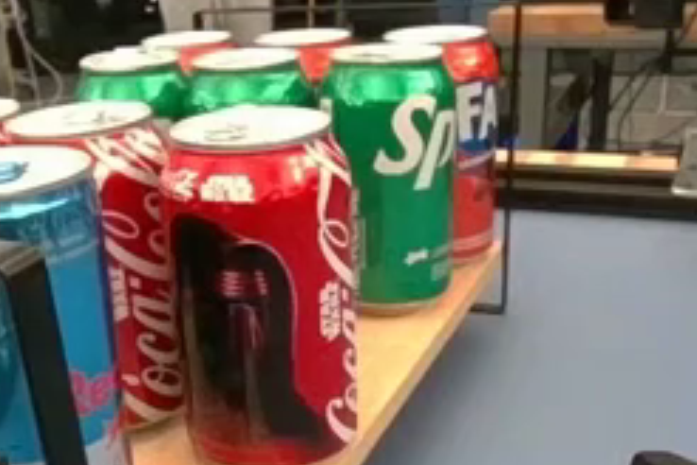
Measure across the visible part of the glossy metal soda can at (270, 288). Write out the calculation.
True size ≈ 6.3 cm
Edges: (178, 297), (358, 281)
Size in pixels = √((358 - 178)² + (297 - 281)²) = 181 px
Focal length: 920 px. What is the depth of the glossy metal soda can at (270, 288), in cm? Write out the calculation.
Depth = focal length · true size / size in pixels = 920 · 6.3 / 181 = 32.0 cm
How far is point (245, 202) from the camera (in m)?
0.292
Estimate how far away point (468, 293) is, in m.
0.472
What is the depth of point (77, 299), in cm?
22.8
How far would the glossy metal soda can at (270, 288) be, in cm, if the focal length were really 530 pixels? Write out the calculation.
Depth = focal length · true size / size in pixels = 530 · 6.3 / 181 = 18.4 cm
